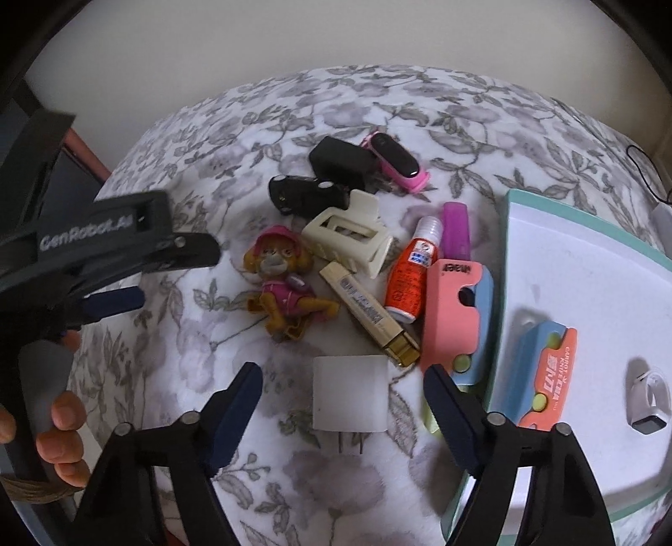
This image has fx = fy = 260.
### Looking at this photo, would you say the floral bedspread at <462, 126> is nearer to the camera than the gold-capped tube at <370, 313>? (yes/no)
No

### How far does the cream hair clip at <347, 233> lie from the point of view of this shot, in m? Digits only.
0.167

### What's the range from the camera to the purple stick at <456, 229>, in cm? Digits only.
16.6

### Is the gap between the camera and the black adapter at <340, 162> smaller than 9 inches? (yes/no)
Yes

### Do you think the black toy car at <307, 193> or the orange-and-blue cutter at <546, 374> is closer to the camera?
orange-and-blue cutter

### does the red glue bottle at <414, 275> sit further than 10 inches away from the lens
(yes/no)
No

